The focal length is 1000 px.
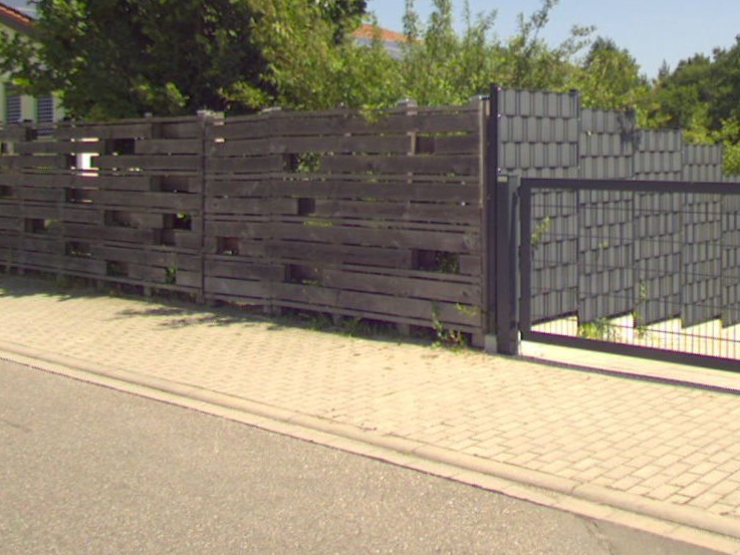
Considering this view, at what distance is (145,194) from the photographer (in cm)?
1076

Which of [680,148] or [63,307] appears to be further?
[63,307]

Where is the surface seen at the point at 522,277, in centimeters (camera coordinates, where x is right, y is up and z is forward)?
(115, 0, 749)

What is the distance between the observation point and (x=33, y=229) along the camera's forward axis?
503 inches

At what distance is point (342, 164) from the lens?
8.60 m

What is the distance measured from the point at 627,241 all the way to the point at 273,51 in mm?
3688

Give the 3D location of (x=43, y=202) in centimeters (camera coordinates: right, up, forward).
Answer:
(-382, 89, 1231)

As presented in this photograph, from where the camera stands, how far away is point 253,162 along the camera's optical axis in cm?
962

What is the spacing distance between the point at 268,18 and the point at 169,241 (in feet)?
9.58

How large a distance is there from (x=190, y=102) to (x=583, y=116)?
448cm

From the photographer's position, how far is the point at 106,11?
10972 mm

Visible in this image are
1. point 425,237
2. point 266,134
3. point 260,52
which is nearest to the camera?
point 425,237

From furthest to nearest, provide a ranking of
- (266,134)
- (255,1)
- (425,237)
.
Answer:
1. (266,134)
2. (255,1)
3. (425,237)

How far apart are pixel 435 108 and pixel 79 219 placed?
4836 mm

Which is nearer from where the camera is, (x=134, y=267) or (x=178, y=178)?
(x=178, y=178)

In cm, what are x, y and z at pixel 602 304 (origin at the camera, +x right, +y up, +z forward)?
(203, -23, 864)

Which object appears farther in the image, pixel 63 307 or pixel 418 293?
pixel 63 307

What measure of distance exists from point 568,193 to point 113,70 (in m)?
6.84

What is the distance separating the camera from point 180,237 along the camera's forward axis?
1050cm

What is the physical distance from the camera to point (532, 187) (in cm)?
727

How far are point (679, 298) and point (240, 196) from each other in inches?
173

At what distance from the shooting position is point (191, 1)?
10.2m

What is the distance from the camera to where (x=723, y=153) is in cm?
1043
